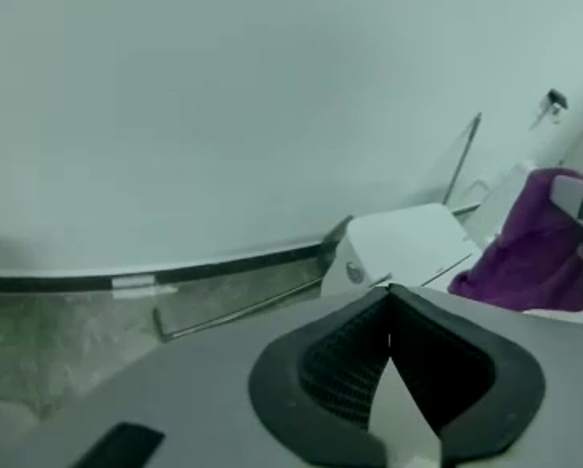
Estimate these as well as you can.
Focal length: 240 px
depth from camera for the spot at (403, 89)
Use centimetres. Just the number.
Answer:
48.4
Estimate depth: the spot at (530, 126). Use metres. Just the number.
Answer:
0.882
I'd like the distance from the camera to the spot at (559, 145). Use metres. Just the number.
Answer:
1.514
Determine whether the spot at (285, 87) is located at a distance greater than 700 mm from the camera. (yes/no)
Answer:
no
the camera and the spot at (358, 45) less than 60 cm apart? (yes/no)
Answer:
yes
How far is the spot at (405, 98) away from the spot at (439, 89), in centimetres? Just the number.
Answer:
12.7
